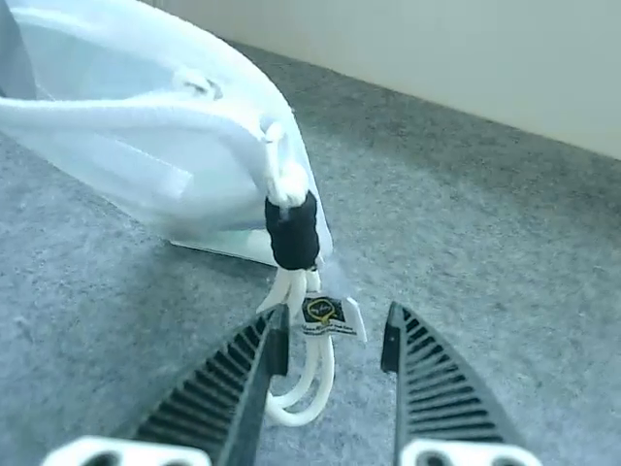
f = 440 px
I'm checking: the point at x=28, y=296 further than 8.8 inches from the camera? yes
The point at x=28, y=296 and the point at x=6, y=251: distance? 2.0 inches
I want the one farther from the camera, the point at x=468, y=51 or the point at x=426, y=312. the point at x=468, y=51
Guess how far the point at x=6, y=251 is from the lens. 12.3 inches
